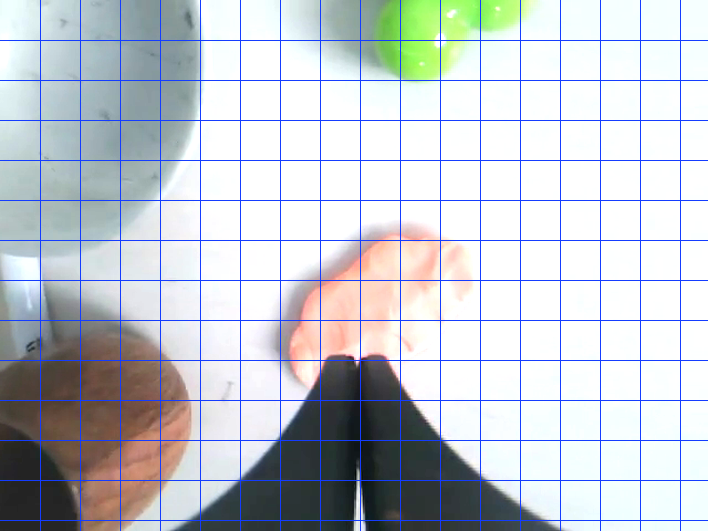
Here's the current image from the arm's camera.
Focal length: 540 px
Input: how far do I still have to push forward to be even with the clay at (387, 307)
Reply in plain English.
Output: The clay at (387, 307) lies ahead of the gripper tips, along the gripper axis, by 0.088 meters.
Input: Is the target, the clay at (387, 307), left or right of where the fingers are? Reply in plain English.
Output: In this image, the clay at (387, 307) sits on the gripper's right.
